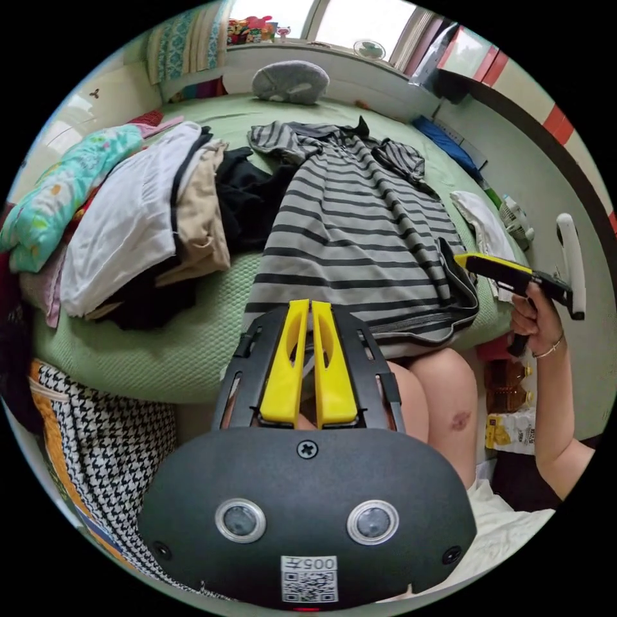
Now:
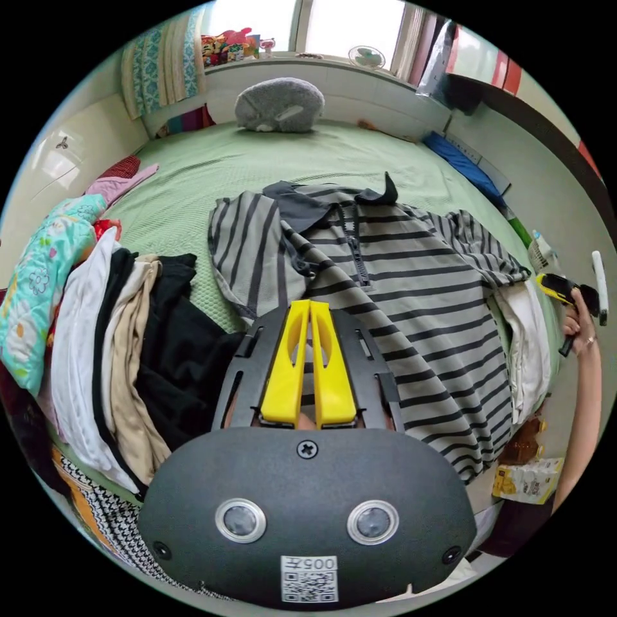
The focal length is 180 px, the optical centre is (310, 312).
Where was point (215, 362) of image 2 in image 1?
[278, 174]
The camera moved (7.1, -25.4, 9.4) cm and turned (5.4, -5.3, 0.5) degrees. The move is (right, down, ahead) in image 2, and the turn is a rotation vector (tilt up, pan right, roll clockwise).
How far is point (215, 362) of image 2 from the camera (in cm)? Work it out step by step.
In image 1: (278, 174)
Lens distortion: too large to triangulate
Depth: about 17.1 cm
